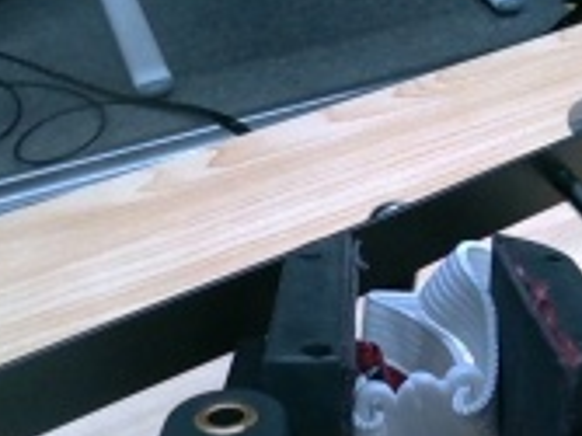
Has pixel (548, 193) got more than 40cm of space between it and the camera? No.
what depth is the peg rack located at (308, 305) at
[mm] About 88mm.
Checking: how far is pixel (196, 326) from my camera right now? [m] About 0.133m.
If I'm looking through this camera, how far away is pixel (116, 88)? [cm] About 145.7cm.
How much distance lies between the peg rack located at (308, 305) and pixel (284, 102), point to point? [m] About 1.350m.
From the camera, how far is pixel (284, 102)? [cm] About 142.0cm.
